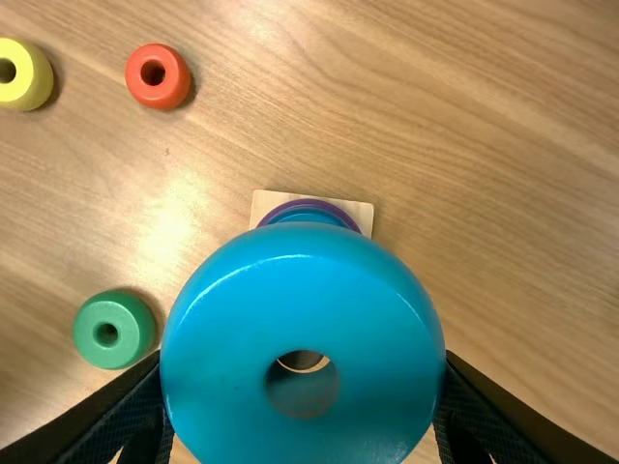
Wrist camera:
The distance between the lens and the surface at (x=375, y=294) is 7.2 centimeters.
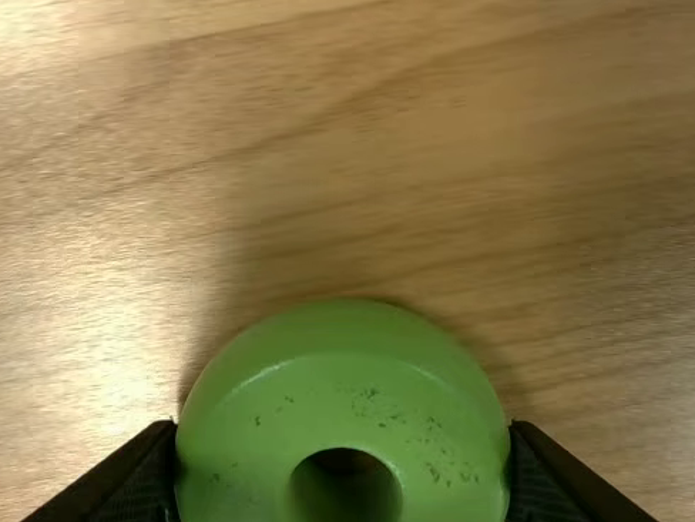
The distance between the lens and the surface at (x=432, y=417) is 8.1 centimeters.
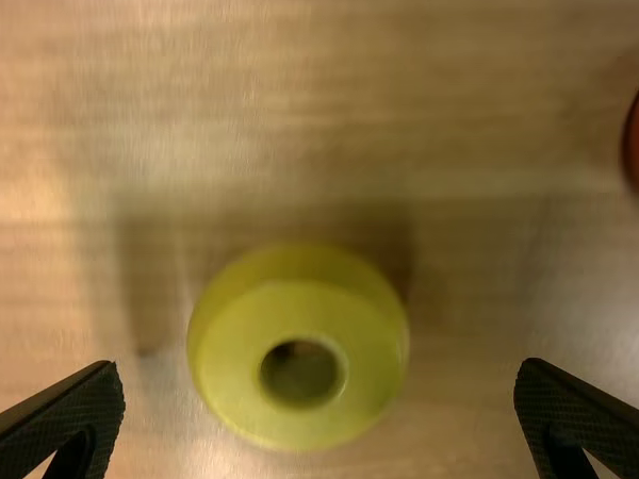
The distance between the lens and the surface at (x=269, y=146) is 8.8 centimeters.
